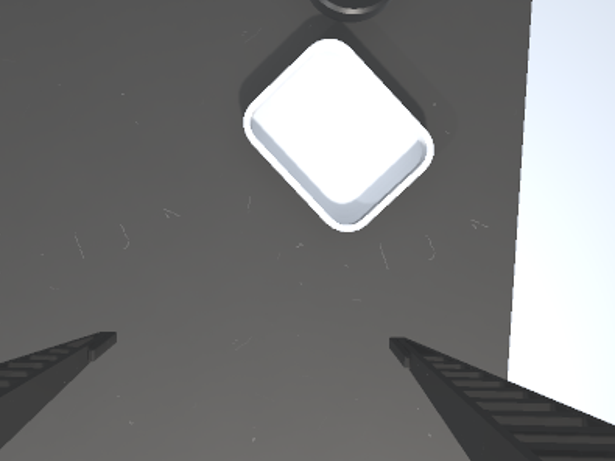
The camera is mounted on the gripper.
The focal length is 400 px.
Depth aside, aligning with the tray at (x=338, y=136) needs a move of 65 mm right and 116 mm up.
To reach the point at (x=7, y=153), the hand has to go left.
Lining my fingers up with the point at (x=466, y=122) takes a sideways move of 183 mm right.
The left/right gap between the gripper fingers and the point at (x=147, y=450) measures 119 mm left.
